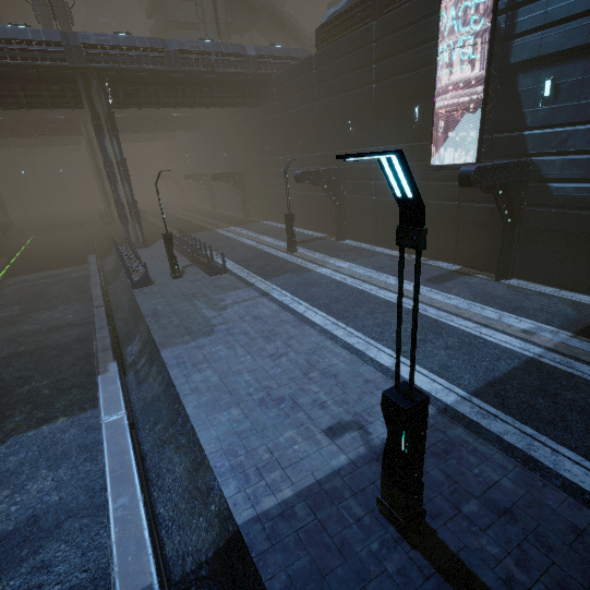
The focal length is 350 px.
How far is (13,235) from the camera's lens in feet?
148

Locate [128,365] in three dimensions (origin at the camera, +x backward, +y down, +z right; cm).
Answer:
(-1327, 273, -630)

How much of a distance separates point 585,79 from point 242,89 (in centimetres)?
2377

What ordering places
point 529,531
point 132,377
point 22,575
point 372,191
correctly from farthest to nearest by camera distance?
1. point 372,191
2. point 132,377
3. point 22,575
4. point 529,531

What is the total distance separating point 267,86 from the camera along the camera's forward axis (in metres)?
29.9

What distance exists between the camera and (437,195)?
703 inches

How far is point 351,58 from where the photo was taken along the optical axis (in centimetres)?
2092

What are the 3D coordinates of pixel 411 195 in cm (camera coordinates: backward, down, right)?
(-372, -104, 124)

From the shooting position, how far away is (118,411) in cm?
965

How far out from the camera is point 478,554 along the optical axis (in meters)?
4.99

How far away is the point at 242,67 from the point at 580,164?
81.7ft

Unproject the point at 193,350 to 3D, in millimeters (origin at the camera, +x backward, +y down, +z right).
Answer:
(-11835, 1919, -3416)

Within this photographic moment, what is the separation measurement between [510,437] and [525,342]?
4.52m

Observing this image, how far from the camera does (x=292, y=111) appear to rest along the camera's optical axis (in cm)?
2764

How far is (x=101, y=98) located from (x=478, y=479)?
3017 cm

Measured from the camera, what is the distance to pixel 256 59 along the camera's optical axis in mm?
28306

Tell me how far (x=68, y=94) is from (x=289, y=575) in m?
29.3

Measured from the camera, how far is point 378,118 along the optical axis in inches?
804

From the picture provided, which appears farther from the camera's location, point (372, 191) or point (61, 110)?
point (61, 110)

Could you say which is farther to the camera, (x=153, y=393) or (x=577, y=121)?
(x=577, y=121)

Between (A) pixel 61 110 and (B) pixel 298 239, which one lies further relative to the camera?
(A) pixel 61 110

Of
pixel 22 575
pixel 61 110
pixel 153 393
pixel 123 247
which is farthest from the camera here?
pixel 61 110

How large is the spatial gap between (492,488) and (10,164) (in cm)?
8803
